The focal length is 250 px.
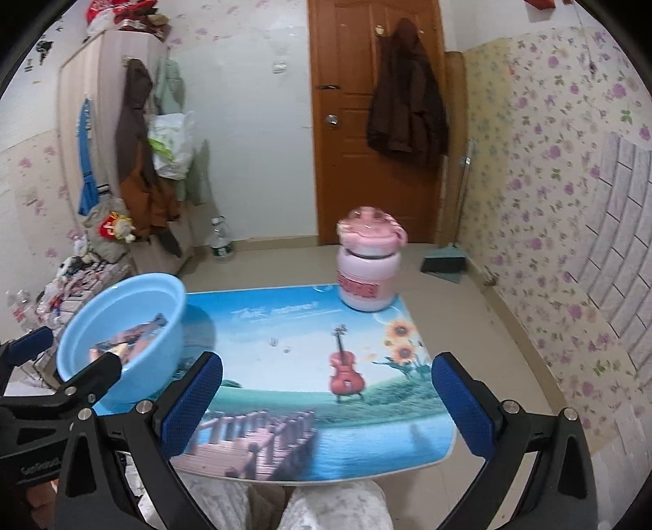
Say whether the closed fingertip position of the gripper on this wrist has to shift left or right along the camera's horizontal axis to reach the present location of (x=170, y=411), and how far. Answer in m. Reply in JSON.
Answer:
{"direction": "left", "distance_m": 0.051}

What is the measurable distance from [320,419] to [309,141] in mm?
1560

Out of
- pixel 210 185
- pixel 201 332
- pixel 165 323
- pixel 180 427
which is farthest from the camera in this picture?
pixel 210 185

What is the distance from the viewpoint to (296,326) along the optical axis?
0.397m

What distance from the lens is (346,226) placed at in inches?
14.88

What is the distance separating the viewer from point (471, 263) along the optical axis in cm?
138.8

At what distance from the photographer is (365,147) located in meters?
1.430

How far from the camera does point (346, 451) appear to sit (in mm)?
222

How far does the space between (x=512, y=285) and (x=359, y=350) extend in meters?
1.130

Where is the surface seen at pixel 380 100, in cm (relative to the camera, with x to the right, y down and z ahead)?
(30.2, -100.7, 112.0)

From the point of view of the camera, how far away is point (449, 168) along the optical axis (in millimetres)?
1411

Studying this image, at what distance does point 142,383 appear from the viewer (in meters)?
0.228

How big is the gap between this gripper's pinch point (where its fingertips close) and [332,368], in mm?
211

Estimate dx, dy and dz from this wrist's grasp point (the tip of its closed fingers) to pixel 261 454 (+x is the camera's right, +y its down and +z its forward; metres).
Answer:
(-0.072, 0.154, 0.088)

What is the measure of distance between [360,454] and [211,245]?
1.726 m

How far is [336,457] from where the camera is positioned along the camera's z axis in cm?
21.6

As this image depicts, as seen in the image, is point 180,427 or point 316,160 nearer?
point 180,427

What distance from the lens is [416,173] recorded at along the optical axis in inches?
59.82

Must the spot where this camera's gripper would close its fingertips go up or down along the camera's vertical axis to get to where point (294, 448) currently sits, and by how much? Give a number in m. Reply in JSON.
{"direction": "down", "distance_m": 0.147}

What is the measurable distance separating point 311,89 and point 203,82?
0.730 metres

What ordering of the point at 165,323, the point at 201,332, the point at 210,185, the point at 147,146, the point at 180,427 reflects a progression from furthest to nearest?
the point at 210,185 > the point at 147,146 > the point at 201,332 > the point at 165,323 > the point at 180,427

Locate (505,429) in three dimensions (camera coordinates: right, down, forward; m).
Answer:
(0.054, 0.045, 0.050)

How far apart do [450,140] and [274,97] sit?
3.775ft

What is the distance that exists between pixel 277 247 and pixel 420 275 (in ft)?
3.351

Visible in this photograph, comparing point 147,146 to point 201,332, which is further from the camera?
point 147,146

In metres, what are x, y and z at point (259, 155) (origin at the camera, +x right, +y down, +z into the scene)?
(-0.440, -0.813, 1.445)

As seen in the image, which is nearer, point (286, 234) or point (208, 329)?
point (208, 329)
